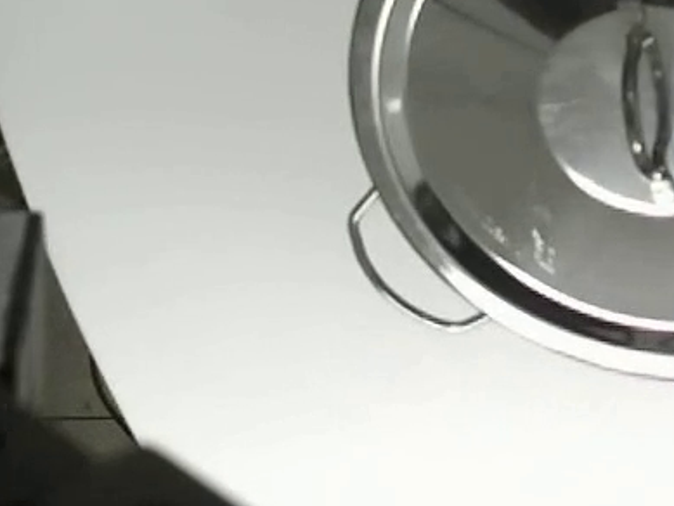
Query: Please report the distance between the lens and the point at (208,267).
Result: About 34.8 cm
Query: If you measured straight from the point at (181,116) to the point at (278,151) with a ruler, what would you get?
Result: About 2.8 cm
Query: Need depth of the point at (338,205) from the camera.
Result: About 32.4 cm
